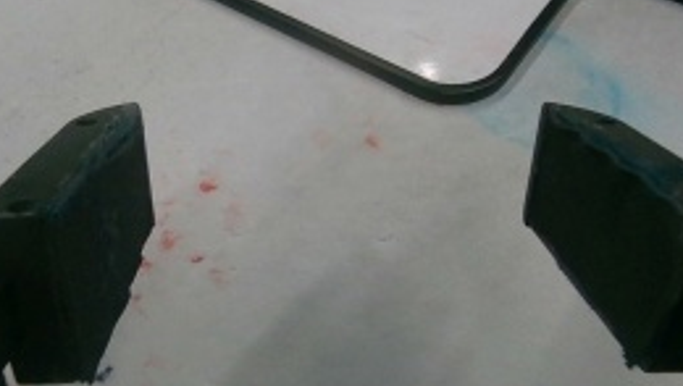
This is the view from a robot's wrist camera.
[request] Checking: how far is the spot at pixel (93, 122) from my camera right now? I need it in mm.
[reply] It's roughly 89 mm from the lens.
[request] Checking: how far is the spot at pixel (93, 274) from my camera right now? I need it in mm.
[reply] It's roughly 77 mm from the lens.
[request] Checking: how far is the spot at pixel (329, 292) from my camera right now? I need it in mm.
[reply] It's roughly 131 mm from the lens.
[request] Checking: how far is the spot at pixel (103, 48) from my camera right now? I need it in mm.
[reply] It's roughly 176 mm from the lens.
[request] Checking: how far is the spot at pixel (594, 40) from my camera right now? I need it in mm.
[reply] It's roughly 176 mm from the lens.
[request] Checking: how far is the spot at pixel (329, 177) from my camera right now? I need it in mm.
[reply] It's roughly 149 mm from the lens.
